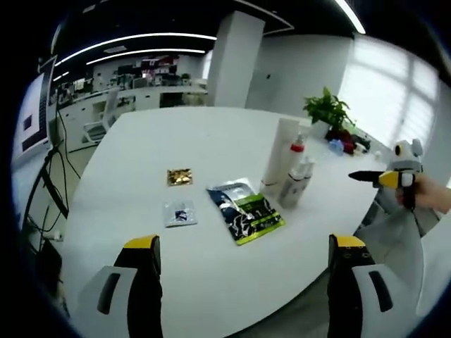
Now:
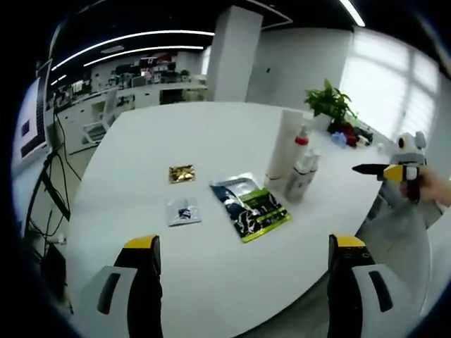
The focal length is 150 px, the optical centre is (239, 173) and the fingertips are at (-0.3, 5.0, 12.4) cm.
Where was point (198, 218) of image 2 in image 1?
[194, 220]
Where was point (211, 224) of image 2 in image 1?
[207, 226]
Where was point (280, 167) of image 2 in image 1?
[275, 173]
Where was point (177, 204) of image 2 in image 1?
[174, 206]
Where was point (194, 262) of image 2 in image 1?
[189, 262]
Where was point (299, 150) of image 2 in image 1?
[294, 157]
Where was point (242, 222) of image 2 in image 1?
[237, 225]
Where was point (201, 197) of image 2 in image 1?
[197, 200]
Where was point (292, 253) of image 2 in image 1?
[285, 257]
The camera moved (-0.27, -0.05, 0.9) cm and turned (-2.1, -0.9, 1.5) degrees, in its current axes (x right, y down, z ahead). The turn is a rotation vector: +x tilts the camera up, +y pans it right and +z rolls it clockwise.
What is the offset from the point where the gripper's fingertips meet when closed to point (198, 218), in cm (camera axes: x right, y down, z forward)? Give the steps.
Match in image 1: (194, 220)
Lens distortion: small
With the camera's turn undone = (194, 220) rotated by (2.1, 0.9, -1.5) degrees = (198, 215)
Shift in y = 215 − 218 = -3 px, too small to triangulate
Estimated depth ≈ 25.7 cm
Right of the camera ≈ -7.6 cm
Down from the camera ≈ 8.2 cm
From the fingertips = (right, down, depth) − fingertips = (-7.6, 8.2, 25.7) − (-0.3, 5.0, 12.4) = (-7.3, 3.2, 13.3) cm
Between the fingers? no
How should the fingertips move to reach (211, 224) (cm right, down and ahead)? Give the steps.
Match in image 1: (207, 226)
Lens distortion: small
With the camera's turn undone = (207, 226) rotated by (2.1, 0.9, -1.5) degrees = (211, 221)
Shift in y = 221 − 224 = -3 px, too small to triangulate
Estimated depth ≈ 25.3 cm
Right of the camera ≈ -5.0 cm
Down from the camera ≈ 9.0 cm
From the fingertips = (right, down, depth) − fingertips = (-5.0, 9.0, 25.3) − (-0.3, 5.0, 12.4) = (-4.7, 4.0, 12.9) cm
Between the fingers? no
